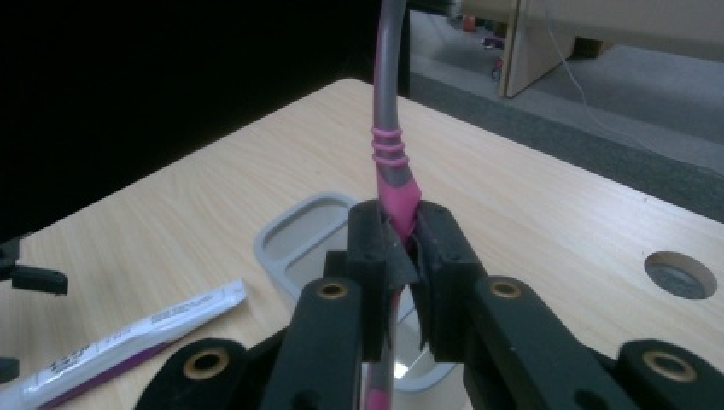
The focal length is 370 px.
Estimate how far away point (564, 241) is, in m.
0.35
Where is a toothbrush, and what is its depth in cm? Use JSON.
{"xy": [393, 181], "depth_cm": 9.6}
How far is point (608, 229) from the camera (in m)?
0.35
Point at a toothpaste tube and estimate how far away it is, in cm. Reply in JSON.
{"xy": [128, 335], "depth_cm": 30.5}
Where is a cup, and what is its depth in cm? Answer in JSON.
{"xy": [294, 240], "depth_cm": 25.9}
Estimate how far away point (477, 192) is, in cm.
41.2
